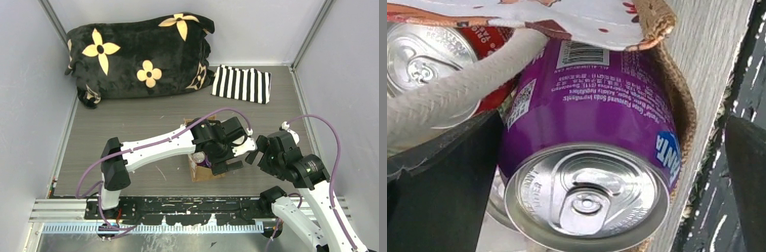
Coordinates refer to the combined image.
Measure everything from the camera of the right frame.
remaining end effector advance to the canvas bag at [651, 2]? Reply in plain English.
4.7 centimetres ahead.

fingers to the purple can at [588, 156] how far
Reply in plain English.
Something like 2.7 centimetres.

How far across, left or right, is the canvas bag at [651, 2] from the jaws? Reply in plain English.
Just about 1.6 centimetres right.

